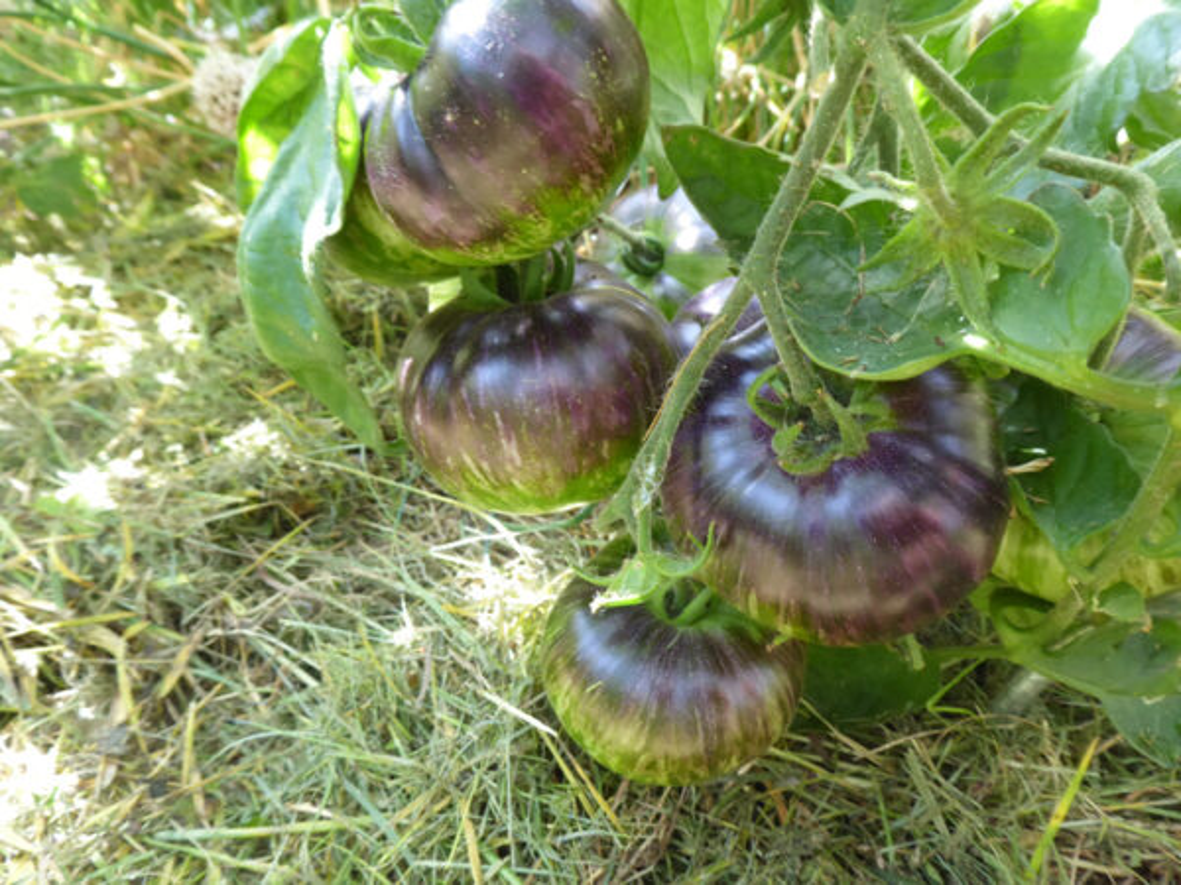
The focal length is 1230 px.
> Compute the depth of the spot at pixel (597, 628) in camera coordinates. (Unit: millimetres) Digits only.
369
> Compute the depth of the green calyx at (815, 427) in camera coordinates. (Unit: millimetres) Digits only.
300
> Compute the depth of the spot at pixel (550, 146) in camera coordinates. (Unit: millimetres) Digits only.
272
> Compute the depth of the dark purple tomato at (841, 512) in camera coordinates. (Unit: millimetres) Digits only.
286
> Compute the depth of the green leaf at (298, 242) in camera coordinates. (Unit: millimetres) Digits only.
295
